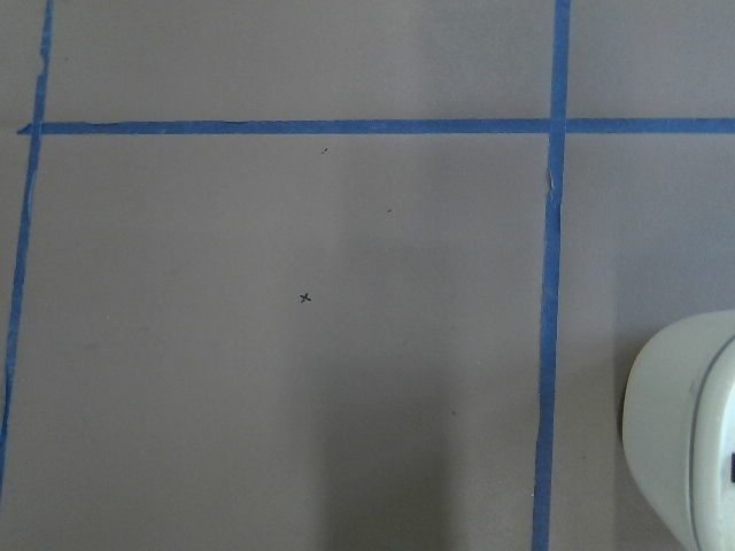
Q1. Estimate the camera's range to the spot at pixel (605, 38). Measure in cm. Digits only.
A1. 35.5

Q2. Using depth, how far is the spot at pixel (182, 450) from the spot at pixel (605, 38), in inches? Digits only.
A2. 16.3

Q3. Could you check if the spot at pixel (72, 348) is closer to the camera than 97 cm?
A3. yes

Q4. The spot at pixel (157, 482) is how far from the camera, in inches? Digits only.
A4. 15.3

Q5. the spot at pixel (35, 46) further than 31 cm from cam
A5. yes

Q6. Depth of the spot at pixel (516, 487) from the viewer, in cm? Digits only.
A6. 34.5

